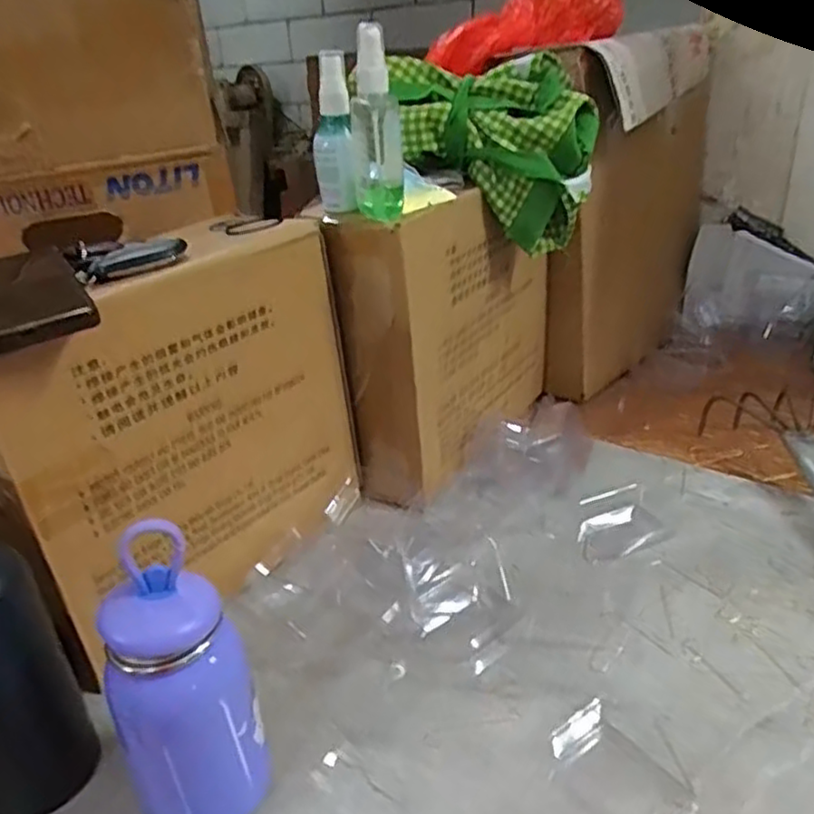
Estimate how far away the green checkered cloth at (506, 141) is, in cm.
66.0
